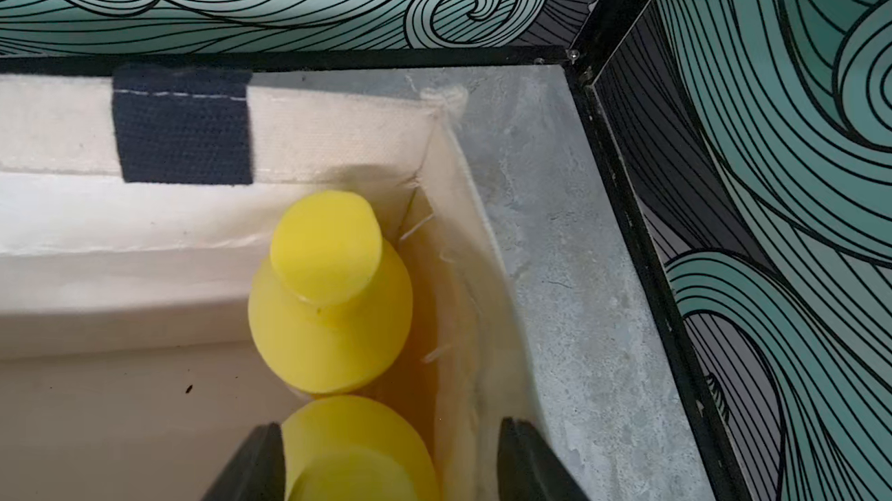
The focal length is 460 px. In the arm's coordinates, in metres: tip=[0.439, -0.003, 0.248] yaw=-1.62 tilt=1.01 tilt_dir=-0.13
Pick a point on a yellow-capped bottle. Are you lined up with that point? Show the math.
Yellow-capped bottle: at (332, 288)
Spot straight below the gripper: (342, 472)
Offset right in the image ≈ -0.013 m
Offset up in the image ≈ 0.033 m
Image right, in the arm's axes = (cos(yaw), sin(yaw)) = (cos(-1.62), sin(-1.62)) = (-0.049, -0.999)
Image up, in the arm's axes = (-sin(yaw), cos(yaw)) = (0.999, -0.049)
Move = offset right × image right + offset up × image up = -0.013 × (-0.049, -0.999) + 0.033 × (0.999, -0.049) = (0.034, 0.011) m
Goal = tip + move = (0.439, -0.003) + (0.034, 0.011) = (0.473, 0.008) m
Distance to move = √(0.034² + 0.011²) = 0.036 m
Lined up (within 0.02 m)? 0.036 ≥ 0.02, so no
